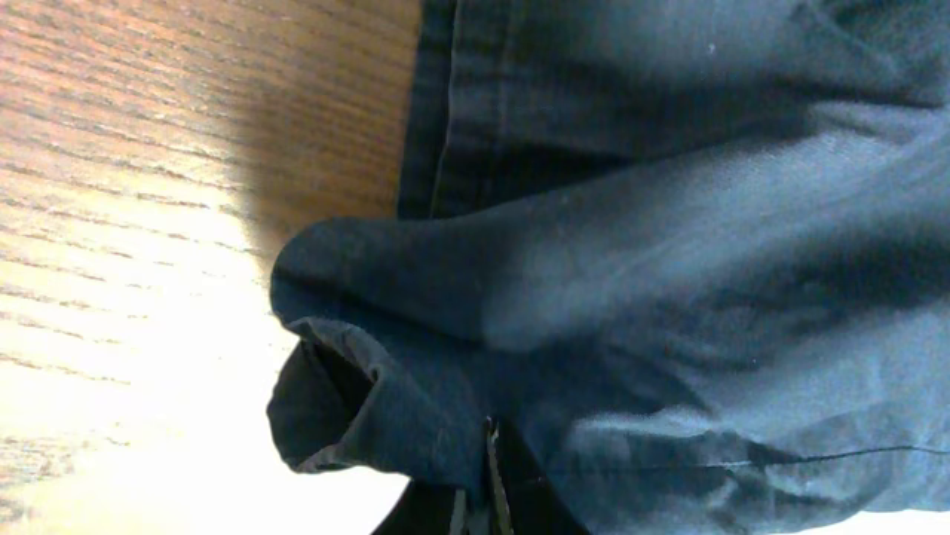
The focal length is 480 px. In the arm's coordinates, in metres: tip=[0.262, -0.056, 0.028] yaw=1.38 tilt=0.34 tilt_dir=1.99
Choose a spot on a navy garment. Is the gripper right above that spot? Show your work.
Navy garment: at (650, 281)
Going straight down, the gripper lands at: (440, 366)
Error right in the picture ≈ 0.062 m
Error up in the picture ≈ 0.018 m
Picture right, in the arm's axes = (cos(yaw), sin(yaw)) = (cos(1.38), sin(1.38)) = (0.190, 0.982)
Picture up, in the arm's axes = (-sin(yaw), cos(yaw)) = (-0.982, 0.190)
Move = error right × picture right + error up × picture up = 0.062 × (0.190, 0.982) + 0.018 × (-0.982, 0.190) = (-0.006, 0.064) m
Target = tip + move = (0.262, -0.056) + (-0.006, 0.064) = (0.256, 0.008) m
Distance to move = √((-0.006)² + 0.064²) = 0.064 m
Lined up (within 0.02 m)? 0.064 ≥ 0.02, so no
